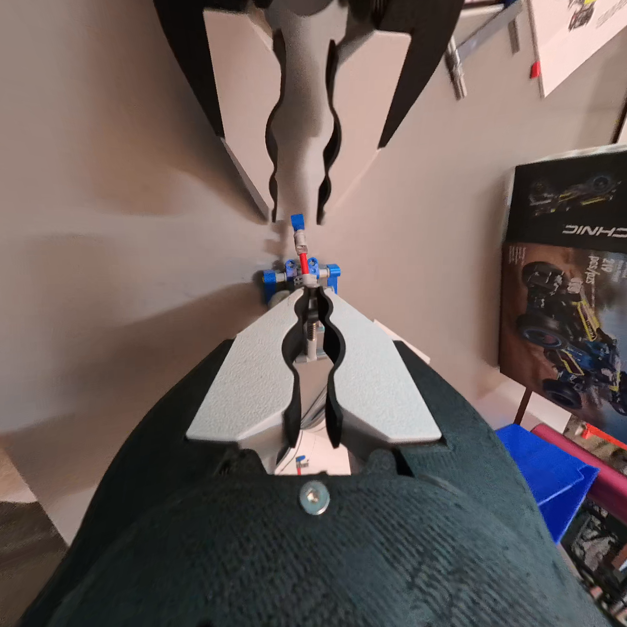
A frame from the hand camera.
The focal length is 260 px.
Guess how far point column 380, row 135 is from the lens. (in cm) ~12.0 centimetres
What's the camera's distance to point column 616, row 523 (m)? ~3.619 metres
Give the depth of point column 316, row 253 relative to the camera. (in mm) ~212 millimetres
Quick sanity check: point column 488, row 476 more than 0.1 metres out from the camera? no
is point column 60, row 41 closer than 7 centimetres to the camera no
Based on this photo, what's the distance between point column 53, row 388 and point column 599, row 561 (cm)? ~656.7 centimetres
